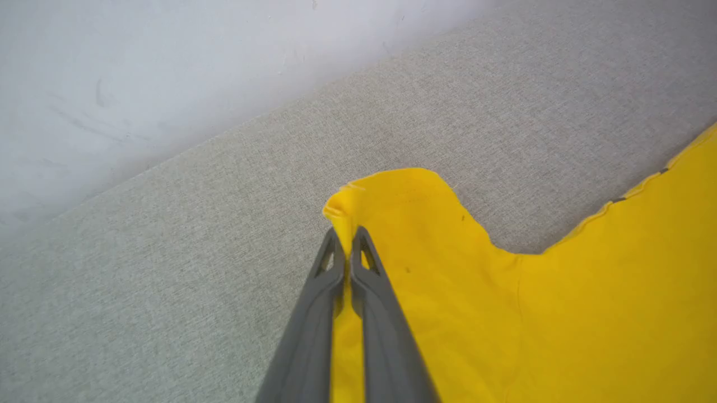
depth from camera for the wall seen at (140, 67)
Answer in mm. 255 millimetres.
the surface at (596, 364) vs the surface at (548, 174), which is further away The surface at (548, 174).
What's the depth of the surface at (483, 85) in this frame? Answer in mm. 217 millimetres.
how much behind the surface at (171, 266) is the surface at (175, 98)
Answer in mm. 131 millimetres.
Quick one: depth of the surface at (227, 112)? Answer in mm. 346 millimetres.
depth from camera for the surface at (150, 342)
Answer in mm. 149 millimetres.
